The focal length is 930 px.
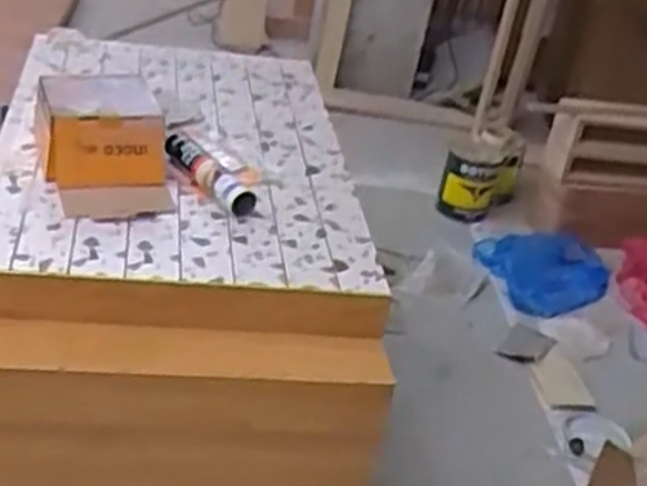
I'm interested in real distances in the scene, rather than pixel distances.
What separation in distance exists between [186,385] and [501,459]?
104.3cm

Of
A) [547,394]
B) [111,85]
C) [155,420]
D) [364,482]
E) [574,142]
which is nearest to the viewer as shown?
[155,420]

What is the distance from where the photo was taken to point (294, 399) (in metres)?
1.252

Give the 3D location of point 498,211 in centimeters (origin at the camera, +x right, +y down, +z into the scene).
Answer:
(50.5, -9.1, 269.7)

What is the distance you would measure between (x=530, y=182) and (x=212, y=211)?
61.33 inches

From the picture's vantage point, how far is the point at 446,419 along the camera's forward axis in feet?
6.984

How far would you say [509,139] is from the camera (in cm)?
279.5

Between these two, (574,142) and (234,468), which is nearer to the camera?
(234,468)

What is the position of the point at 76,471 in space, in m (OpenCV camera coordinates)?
(-0.338, 0.312, 1.258)

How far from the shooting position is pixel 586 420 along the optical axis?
2052 millimetres

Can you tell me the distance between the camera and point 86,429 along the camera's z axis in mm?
1215

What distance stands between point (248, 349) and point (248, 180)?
348mm

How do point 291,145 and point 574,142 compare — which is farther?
point 574,142

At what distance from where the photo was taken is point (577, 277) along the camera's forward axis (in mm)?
2525

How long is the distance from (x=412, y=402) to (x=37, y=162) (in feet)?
3.627

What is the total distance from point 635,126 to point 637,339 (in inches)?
23.55

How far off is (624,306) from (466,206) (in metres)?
0.526

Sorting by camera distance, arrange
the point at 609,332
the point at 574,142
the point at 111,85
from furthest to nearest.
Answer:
the point at 574,142, the point at 609,332, the point at 111,85

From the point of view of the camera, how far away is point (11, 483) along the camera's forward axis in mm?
1262

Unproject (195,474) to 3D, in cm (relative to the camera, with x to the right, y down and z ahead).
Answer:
(-17.9, 32.4, 129.4)

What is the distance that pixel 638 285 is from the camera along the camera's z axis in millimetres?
2448

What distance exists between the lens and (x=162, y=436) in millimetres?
1241
